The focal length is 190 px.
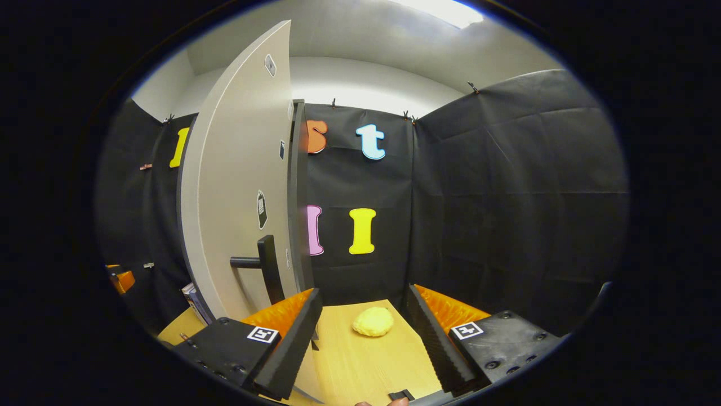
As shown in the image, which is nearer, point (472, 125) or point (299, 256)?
point (299, 256)

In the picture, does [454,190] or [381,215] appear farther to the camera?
[381,215]

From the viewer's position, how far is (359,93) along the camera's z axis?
1.23 m

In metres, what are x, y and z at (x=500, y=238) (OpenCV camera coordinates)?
(0.587, 0.150, 0.586)

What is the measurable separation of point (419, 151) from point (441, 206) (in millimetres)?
494

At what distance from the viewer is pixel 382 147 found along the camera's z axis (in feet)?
3.89

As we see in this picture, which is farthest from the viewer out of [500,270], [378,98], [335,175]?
[378,98]

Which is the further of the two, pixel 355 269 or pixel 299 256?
pixel 355 269

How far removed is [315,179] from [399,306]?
1.25 meters

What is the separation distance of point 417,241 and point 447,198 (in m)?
0.41

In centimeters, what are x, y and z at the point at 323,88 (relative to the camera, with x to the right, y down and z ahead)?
(-30.3, -107.6, 113.0)

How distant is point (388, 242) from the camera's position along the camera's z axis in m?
1.20

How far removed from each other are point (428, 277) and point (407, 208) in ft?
1.81

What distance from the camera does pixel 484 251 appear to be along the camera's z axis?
26.19 inches

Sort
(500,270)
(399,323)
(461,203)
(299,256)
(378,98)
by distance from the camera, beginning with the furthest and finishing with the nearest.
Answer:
(378,98), (461,203), (399,323), (500,270), (299,256)

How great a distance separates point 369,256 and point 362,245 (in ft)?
0.36

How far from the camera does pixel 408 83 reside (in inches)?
55.54

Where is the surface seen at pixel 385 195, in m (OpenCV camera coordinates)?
(0.161, -0.086, 1.192)

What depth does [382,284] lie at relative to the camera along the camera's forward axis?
1196 mm

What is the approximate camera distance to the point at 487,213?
664 millimetres

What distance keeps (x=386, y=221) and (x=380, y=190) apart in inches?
9.23

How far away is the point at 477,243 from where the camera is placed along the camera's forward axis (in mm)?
710

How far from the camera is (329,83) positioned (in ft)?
3.77
